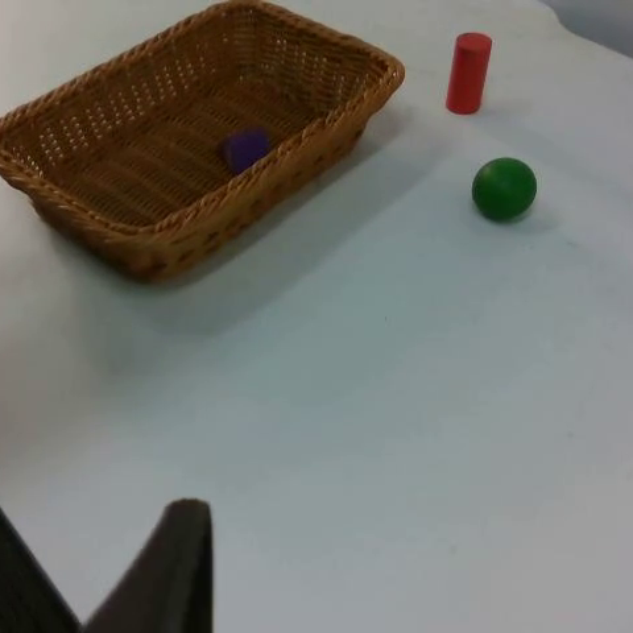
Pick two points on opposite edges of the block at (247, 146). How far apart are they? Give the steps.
Actual size ≈ 3.8 cm
Edge pixels: (227, 161), (266, 133)
Size in pixels = sqrt((266 - 227)^2 + (161 - 133)^2) = 48 px
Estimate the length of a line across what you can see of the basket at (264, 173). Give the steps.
Actual size ≈ 29.2 cm
Edge pixels: (45, 220), (372, 46)
Size in pixels = sqrt((372 - 45)^2 + (220 - 46)^2) = 370 px
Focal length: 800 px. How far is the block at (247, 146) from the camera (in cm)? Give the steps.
Depth = focal length * actual size / size in pixels = 800 * 3.8 / 48 = 63.3 cm
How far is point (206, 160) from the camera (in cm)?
65.5
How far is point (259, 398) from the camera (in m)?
0.491
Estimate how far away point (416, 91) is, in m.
0.722
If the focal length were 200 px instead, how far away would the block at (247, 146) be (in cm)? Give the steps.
Depth = focal length * actual size / size in pixels = 200 * 3.8 / 48 = 15.8 cm
